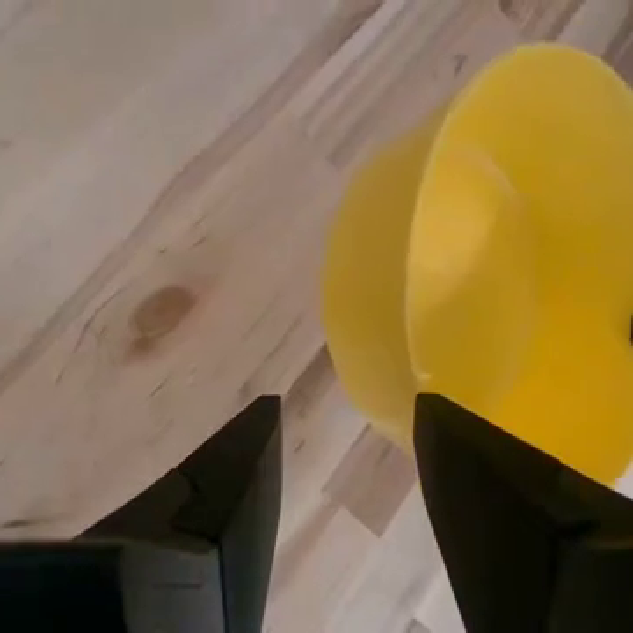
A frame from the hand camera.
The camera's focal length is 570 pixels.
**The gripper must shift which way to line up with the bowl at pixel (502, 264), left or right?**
The answer is right.

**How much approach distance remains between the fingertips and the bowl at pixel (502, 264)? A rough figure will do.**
The bowl at pixel (502, 264) is 0.09 m ahead.

